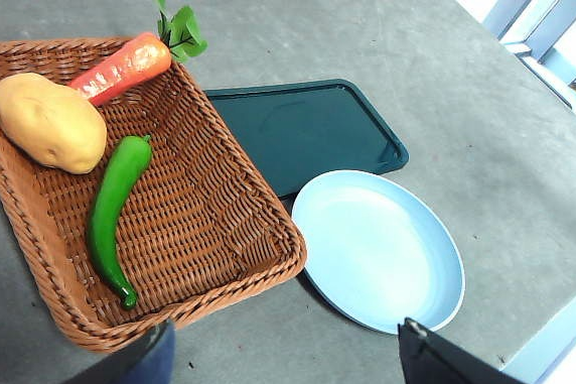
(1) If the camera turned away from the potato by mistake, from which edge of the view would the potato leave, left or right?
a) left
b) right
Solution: a)
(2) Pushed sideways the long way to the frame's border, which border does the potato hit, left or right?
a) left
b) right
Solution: b)
